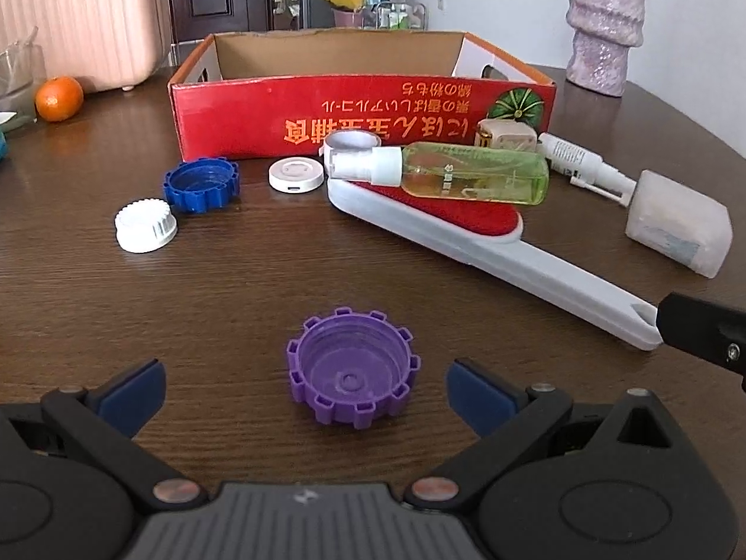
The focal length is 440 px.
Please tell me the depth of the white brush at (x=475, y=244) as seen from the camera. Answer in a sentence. The distance from the camera to the white brush at (x=475, y=244) is 23.4 centimetres.
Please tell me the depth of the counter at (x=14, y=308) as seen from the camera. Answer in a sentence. The distance from the camera to the counter at (x=14, y=308) is 23.2 centimetres.
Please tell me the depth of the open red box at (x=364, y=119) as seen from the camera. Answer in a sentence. The distance from the camera to the open red box at (x=364, y=119) is 34.4 centimetres.
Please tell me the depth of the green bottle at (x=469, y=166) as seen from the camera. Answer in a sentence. The distance from the camera to the green bottle at (x=469, y=166) is 23.5 centimetres.
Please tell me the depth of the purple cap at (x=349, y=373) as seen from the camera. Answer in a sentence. The distance from the camera to the purple cap at (x=349, y=373) is 18.7 centimetres.
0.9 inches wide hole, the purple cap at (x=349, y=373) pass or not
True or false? false
